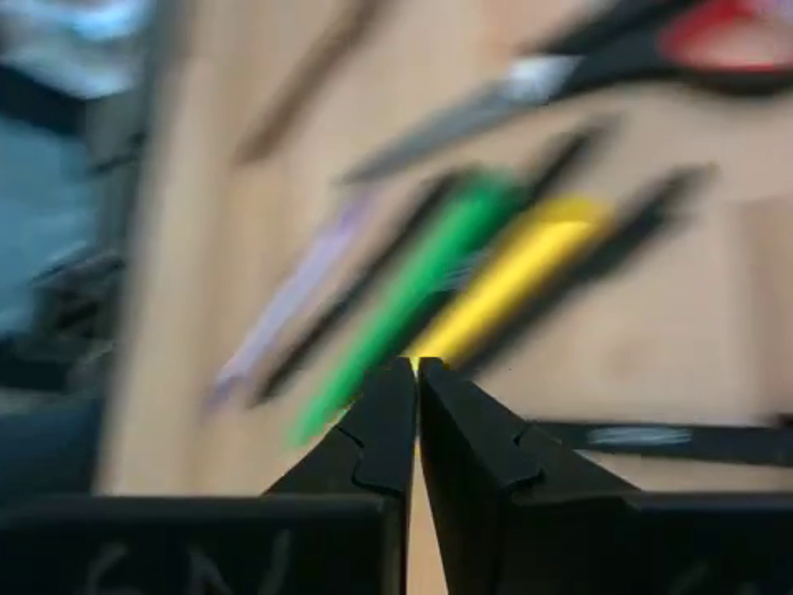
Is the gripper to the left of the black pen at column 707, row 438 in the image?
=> Yes
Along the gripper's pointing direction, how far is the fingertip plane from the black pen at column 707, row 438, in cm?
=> 2.9 cm
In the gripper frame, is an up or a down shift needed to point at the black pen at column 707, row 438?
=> Down
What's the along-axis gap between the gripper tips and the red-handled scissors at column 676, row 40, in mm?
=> 102 mm
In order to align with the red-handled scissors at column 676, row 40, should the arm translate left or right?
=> Right
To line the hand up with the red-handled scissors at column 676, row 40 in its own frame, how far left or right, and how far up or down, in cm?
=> Right: 9.0 cm; up: 7.3 cm
